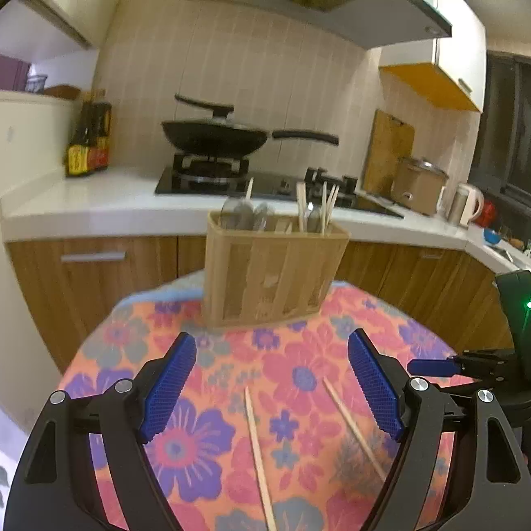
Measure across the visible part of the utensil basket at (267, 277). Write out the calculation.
True size: about 15.3 cm
Opposite edges: (273, 322), (279, 215)
Apparent size = sqrt((279 - 273)^2 + (322 - 215)^2) = 107 px
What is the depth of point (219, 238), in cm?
25.8
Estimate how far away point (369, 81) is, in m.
0.906
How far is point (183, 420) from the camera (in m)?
0.206
